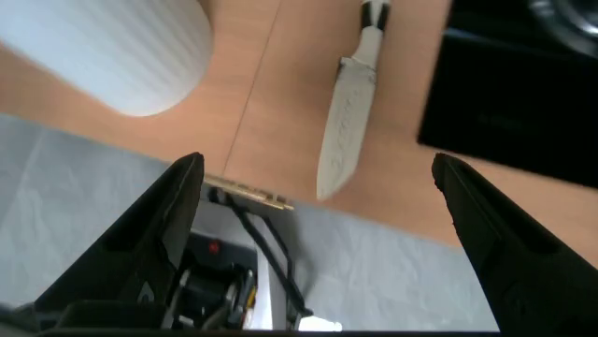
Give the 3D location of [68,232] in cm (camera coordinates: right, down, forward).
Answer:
(-93.6, 27.2, 123.7)

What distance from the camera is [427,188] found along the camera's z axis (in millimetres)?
336

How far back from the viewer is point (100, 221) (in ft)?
4.029

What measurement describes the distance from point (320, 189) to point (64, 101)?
0.341 m

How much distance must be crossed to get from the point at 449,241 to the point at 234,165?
254 millimetres

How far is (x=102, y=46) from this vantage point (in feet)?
0.791

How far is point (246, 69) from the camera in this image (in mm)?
371

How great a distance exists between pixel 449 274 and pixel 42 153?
167.0 cm

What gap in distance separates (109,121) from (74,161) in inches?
44.61

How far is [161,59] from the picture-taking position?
0.972 ft

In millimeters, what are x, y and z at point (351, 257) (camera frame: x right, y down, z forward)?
(195, 324, 1078)

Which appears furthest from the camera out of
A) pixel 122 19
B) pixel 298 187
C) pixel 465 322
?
pixel 465 322

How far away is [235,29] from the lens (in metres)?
0.380

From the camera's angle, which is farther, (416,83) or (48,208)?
(48,208)

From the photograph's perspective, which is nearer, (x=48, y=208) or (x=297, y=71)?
(x=297, y=71)

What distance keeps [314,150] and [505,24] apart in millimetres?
268

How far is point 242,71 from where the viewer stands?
1.217 ft

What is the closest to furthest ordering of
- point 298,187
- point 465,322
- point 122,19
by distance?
point 122,19
point 298,187
point 465,322

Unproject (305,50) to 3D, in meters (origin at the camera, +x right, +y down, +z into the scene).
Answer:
(0.010, -0.141, 0.369)

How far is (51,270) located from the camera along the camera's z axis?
48.55 inches

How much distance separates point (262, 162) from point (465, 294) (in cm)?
101.0

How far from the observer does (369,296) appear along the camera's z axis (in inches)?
41.89
